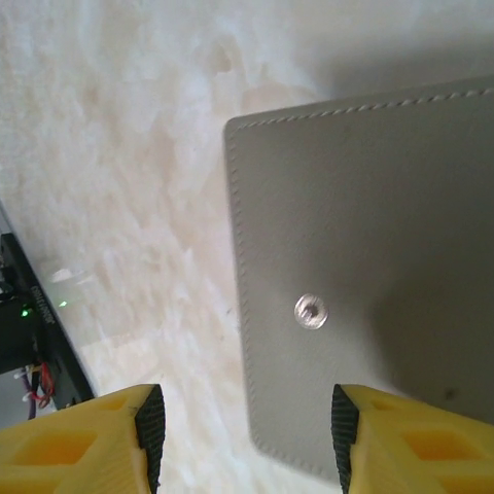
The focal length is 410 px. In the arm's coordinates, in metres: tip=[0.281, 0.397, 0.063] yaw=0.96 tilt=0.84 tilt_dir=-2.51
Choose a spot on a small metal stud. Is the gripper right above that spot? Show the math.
Small metal stud: pixel (308, 311)
Going straight down, the gripper lands at: (315, 367)
Error right in the picture ≈ -0.003 m
Error up in the picture ≈ 0.016 m
Picture right, in the arm's axes = (cos(yaw), sin(yaw)) = (cos(0.96), sin(0.96)) = (0.574, 0.819)
Picture up, in the arm's axes = (-sin(yaw), cos(yaw)) = (-0.819, 0.574)
Move = error right · picture right + error up · picture up = -0.003 · (0.574, 0.819) + 0.016 · (-0.819, 0.574) = (-0.015, 0.007) m
Goal = tip + move = (0.281, 0.397) + (-0.015, 0.007) = (0.266, 0.404) m
Length of the move = √((-0.015)² + 0.007²) = 0.017 m
Lined up (within 0.02 m)? 0.017 < 0.02, so yes
